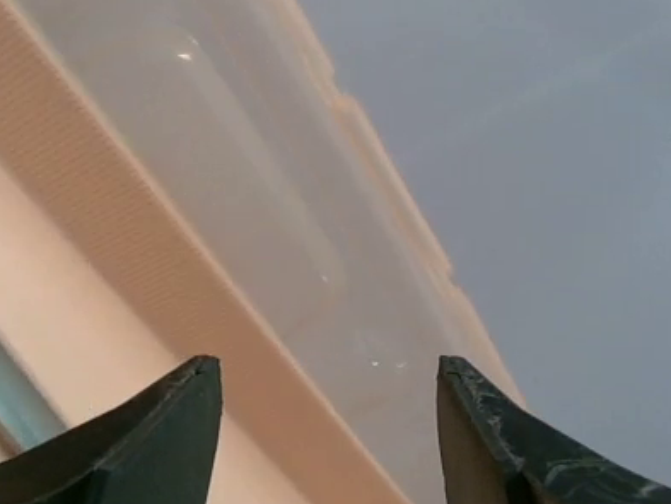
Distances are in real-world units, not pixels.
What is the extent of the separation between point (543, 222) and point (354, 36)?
22.9 centimetres

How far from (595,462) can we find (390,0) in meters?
0.533

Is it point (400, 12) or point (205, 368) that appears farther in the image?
point (400, 12)

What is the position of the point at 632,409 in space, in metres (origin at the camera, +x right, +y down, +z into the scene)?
(0.281, 0.148, 0.618)

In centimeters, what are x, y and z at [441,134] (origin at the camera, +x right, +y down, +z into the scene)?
(9.2, -10.1, 58.6)

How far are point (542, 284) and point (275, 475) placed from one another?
0.370m

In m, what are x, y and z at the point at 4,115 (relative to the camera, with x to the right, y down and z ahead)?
(-0.115, -0.047, 0.237)

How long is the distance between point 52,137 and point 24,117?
0.011m

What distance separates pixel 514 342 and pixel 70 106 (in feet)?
1.604

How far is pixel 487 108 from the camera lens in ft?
1.877

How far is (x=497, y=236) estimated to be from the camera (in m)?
0.600

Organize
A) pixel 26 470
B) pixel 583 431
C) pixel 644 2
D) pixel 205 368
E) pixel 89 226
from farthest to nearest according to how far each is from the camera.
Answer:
1. pixel 583 431
2. pixel 644 2
3. pixel 89 226
4. pixel 205 368
5. pixel 26 470

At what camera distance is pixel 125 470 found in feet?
0.291

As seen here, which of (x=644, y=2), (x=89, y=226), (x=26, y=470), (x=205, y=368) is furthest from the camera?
(x=644, y=2)

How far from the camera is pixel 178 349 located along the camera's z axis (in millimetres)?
282

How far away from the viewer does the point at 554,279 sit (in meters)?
0.601

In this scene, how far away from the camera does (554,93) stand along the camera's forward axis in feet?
1.831

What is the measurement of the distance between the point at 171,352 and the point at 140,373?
0.068ft

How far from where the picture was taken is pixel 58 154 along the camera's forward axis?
24.2 centimetres

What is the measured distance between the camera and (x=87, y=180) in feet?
0.808

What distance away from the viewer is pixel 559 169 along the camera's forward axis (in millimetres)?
574

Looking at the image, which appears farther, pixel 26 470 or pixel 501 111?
pixel 501 111

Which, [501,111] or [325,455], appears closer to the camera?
[325,455]
